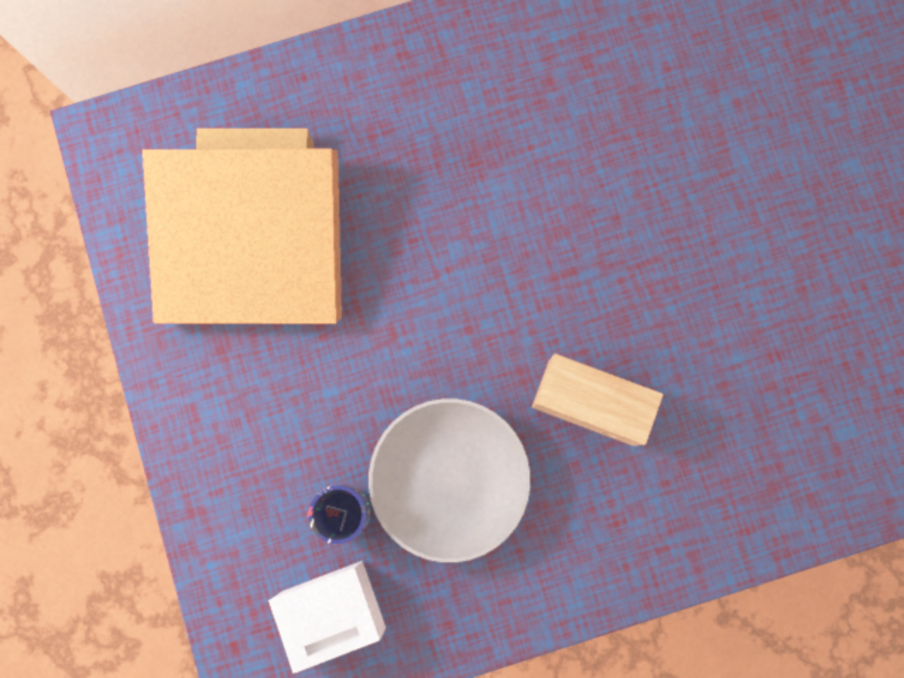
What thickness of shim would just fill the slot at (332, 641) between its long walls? About 0.009 m.
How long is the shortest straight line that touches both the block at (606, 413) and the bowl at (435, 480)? About 0.029 m.
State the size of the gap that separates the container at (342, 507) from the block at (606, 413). About 0.167 m.
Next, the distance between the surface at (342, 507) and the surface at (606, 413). About 0.248 m.
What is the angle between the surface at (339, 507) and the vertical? About 90°.
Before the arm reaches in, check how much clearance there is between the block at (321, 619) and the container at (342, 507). About 0.022 m.
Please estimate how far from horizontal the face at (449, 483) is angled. About 0°.
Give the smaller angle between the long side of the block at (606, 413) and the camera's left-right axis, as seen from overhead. About 21°.
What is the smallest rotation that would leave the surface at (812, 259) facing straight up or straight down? About 0°.
